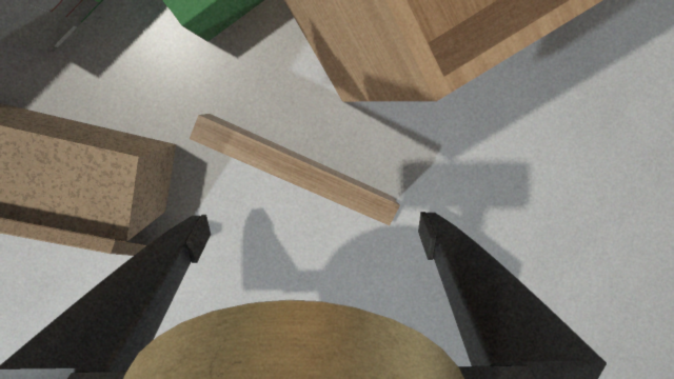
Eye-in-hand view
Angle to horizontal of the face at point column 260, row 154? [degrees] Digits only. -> 0
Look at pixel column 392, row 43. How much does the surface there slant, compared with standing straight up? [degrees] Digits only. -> 0
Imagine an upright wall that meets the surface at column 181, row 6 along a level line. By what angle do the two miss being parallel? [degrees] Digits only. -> 90
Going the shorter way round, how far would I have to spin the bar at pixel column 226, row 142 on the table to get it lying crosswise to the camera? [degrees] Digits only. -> 25
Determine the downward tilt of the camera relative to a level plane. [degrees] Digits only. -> 75
